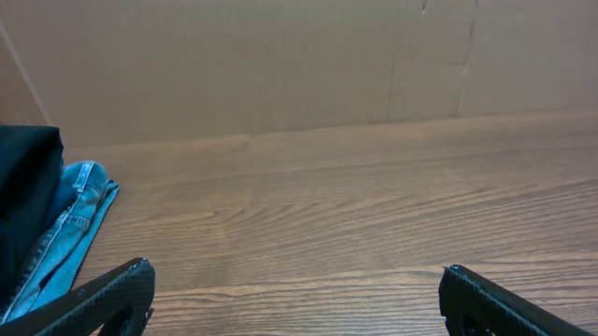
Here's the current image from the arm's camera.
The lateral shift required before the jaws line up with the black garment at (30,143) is 11 inches to the left.
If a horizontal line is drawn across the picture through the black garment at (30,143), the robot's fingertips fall below it.
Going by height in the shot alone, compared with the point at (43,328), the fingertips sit higher.
